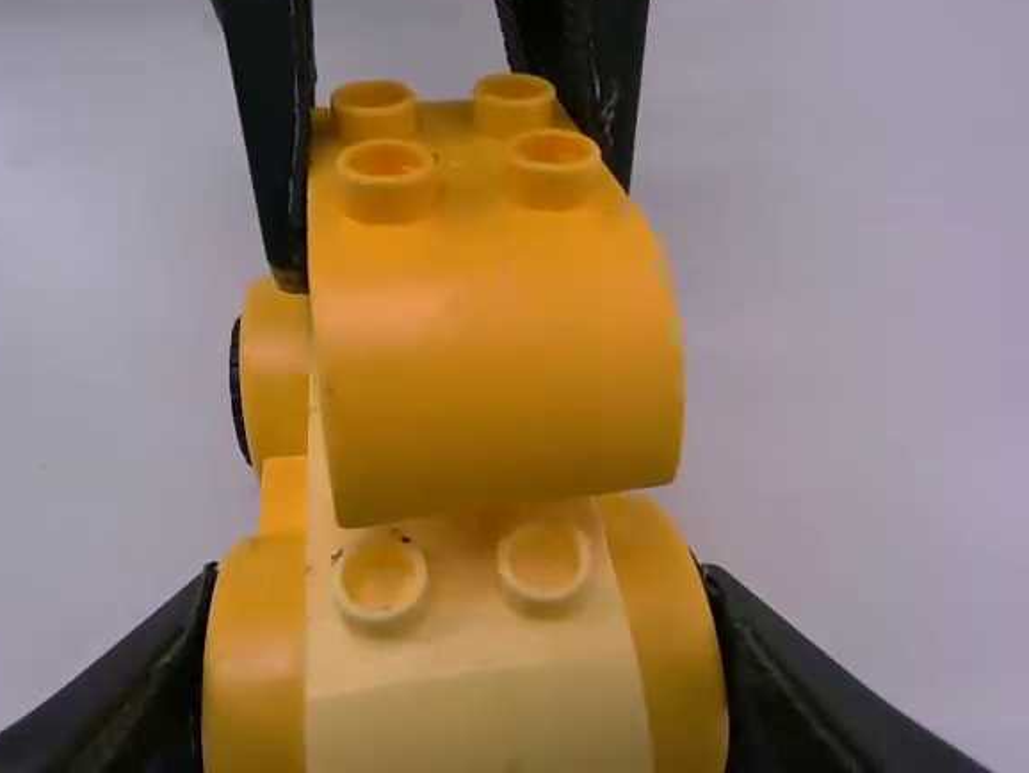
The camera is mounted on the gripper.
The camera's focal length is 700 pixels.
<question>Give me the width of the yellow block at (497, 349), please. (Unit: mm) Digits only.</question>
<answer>33</answer>
